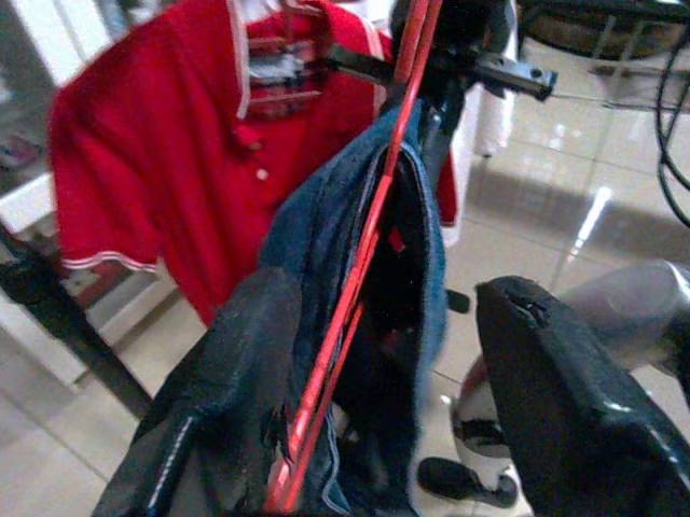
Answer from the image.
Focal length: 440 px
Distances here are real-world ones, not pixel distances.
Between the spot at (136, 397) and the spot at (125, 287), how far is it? Approx. 0.705m.
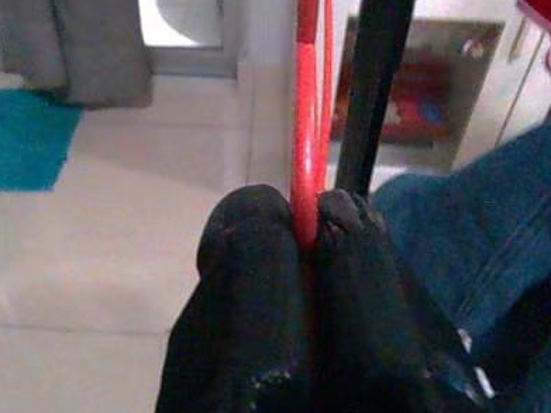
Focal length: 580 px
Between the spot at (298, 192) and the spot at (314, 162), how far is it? Approx. 0.005m.
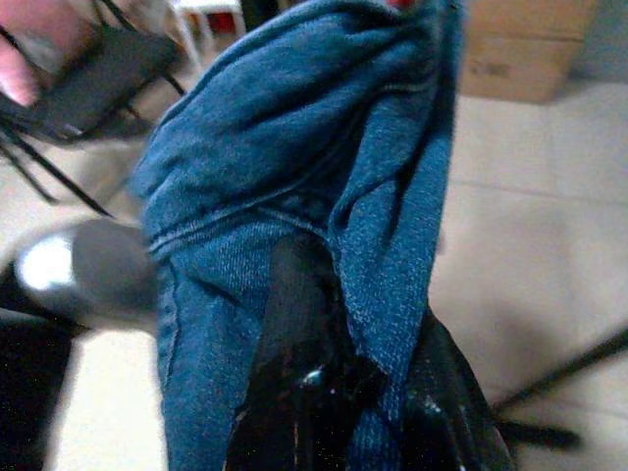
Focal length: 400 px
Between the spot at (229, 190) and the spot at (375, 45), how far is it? Approx. 0.052m.
